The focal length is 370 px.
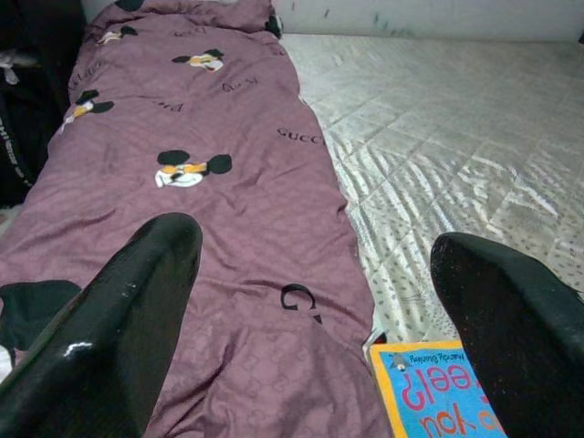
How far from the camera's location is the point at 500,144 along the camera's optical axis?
0.811 m

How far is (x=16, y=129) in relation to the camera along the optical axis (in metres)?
0.986

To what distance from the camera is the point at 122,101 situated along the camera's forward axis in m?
0.774

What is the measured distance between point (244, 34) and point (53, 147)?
65.4cm

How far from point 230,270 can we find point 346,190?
271 mm

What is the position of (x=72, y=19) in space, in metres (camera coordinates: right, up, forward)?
(-0.639, 0.575, 1.068)

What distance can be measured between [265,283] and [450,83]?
0.901 meters

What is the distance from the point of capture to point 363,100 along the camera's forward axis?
92.1 centimetres

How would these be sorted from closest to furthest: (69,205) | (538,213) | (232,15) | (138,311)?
(138,311) → (69,205) → (538,213) → (232,15)

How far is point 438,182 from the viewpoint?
68.4cm

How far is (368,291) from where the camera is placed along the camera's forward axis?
458 mm

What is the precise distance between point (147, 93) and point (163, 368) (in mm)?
838

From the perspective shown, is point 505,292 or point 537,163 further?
point 537,163

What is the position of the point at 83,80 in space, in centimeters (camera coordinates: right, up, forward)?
(-53.0, 34.7, 93.0)

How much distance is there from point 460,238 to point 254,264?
0.404 m

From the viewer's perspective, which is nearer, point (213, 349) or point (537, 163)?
point (213, 349)

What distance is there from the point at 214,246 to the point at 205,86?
49.8 cm

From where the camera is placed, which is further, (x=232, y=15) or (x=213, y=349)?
(x=232, y=15)

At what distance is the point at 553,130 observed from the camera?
0.885m

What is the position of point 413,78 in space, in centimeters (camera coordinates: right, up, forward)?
(34.4, 40.5, 106.4)

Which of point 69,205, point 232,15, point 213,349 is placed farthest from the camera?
point 232,15

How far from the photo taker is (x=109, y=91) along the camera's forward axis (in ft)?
2.616

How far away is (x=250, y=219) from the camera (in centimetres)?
54.1
